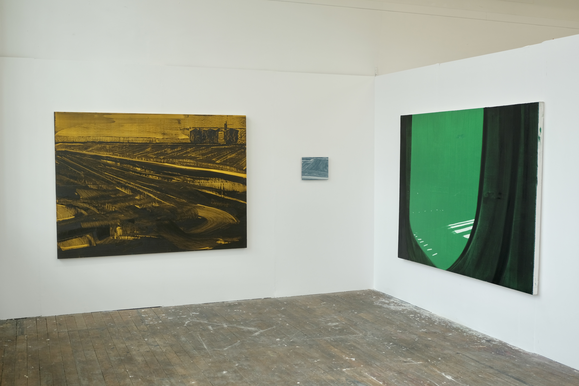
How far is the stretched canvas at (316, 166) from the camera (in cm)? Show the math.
Edge pixels: (301, 168), (328, 168)
Real size ≈ 29.6 cm
Apparent size = 328 − 301 = 27 px
Focal length ≈ 640 px
Depth = focal length × real size ÷ apparent size = 640 × 29.6 ÷ 27 = 701.6 cm
